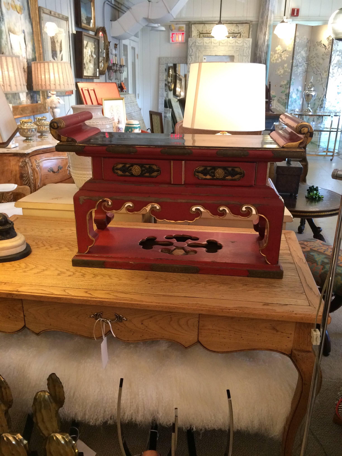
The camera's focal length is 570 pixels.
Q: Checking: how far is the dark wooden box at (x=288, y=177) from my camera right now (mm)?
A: Roughly 4358mm.
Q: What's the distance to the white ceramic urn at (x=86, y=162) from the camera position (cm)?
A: Roughly 289.4cm.
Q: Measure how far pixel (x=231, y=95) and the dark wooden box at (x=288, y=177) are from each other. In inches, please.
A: Roughly 65.2in.
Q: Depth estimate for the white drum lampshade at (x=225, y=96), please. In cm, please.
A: Roughly 284.1cm.
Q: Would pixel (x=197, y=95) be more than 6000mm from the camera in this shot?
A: No.
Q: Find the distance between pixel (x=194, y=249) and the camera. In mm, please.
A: Roughly 2626mm.
